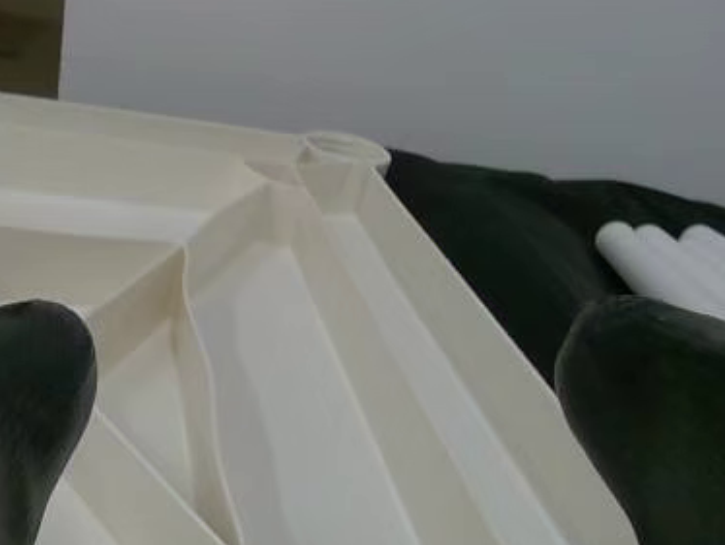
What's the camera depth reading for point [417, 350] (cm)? 30.0
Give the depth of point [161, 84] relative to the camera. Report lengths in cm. 50.8
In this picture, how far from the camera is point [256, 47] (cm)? 51.8
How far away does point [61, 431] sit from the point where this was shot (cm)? 8.4
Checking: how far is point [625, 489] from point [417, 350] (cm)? 20.7
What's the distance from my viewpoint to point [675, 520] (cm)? 8.4
